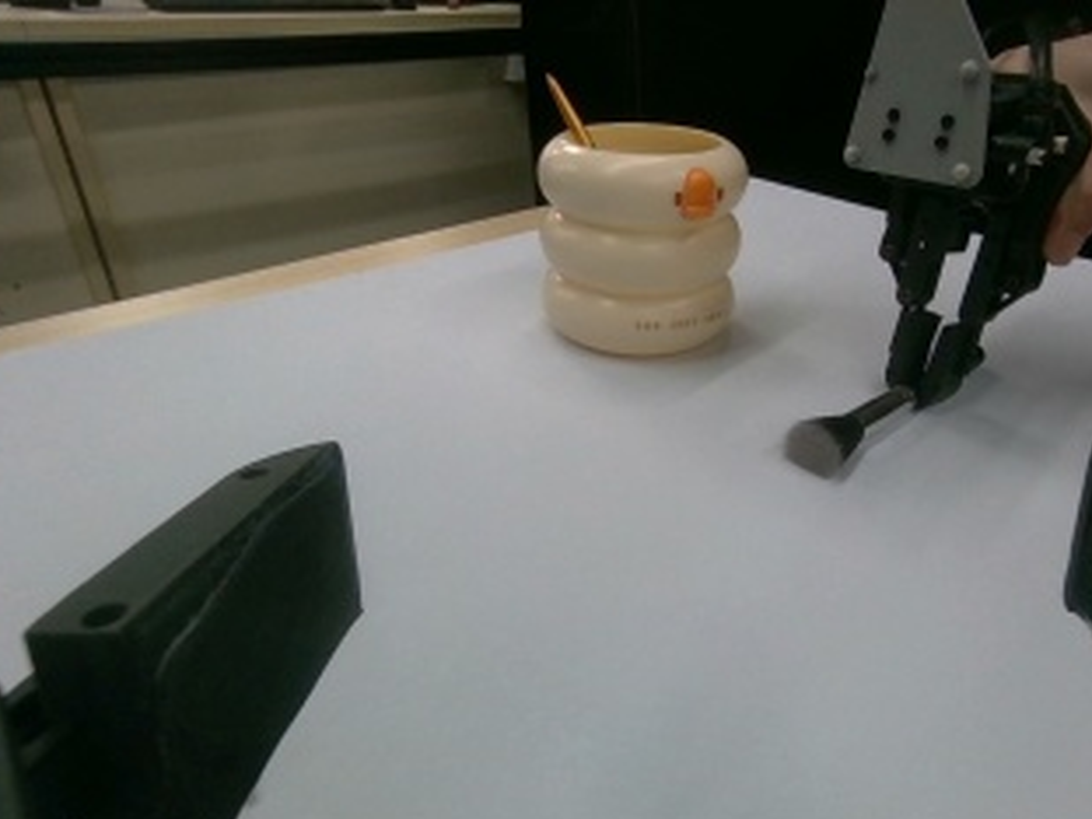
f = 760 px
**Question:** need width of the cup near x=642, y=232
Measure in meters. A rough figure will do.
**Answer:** approximately 0.10 meters

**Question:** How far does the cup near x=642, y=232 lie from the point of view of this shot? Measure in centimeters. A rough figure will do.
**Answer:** approximately 35 centimeters

